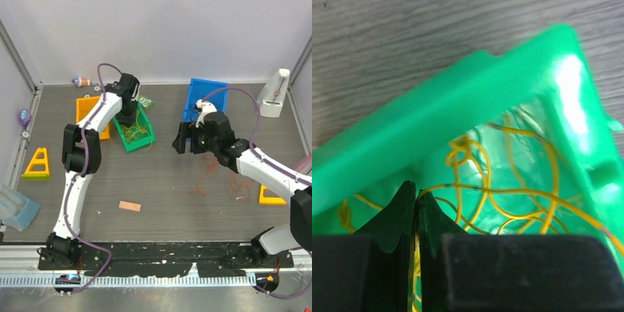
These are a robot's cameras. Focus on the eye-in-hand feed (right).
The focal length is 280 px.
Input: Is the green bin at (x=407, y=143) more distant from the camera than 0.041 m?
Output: yes
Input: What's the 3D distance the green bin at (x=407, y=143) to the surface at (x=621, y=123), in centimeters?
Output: around 12.3 cm
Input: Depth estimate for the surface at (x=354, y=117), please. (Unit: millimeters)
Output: around 137 mm
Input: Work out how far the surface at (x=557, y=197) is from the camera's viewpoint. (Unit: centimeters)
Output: around 16.0 cm
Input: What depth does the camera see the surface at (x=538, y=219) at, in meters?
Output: around 0.171 m
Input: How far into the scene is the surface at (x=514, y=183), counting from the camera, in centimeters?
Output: around 16.2 cm
